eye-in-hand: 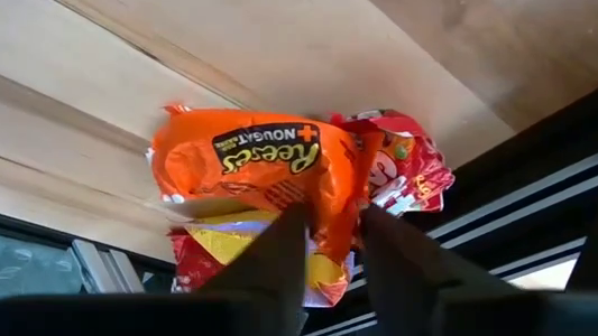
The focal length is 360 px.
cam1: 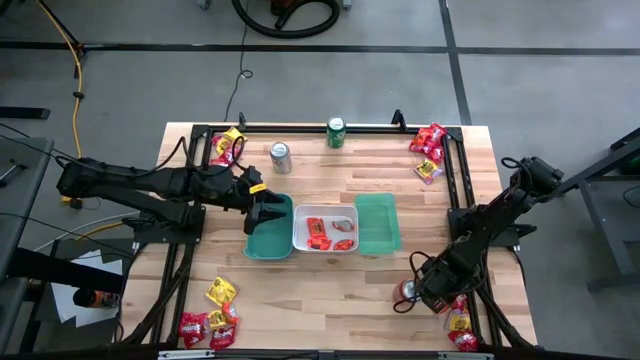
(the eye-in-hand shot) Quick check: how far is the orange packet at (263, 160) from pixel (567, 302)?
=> 7.9 cm
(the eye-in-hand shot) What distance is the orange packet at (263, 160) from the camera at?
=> 10.3 cm
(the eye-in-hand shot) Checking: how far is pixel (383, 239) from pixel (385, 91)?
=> 5.2 cm
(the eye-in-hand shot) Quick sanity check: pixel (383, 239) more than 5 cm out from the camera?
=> yep
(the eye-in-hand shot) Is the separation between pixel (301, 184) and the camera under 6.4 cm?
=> nope
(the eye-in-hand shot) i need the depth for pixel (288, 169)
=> 10.4 cm
